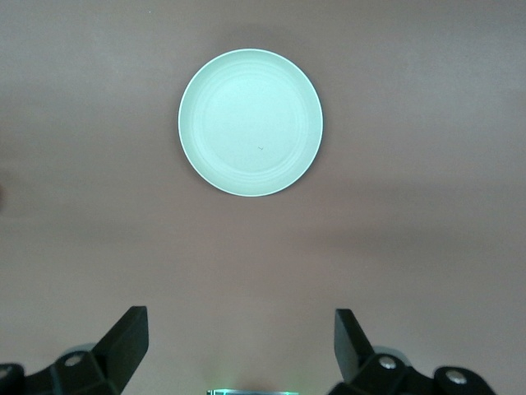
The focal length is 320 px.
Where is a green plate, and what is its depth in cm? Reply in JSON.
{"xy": [251, 119], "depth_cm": 51.3}
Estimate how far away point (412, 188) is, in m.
0.547
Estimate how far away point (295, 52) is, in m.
0.491
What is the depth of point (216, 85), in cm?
49.8
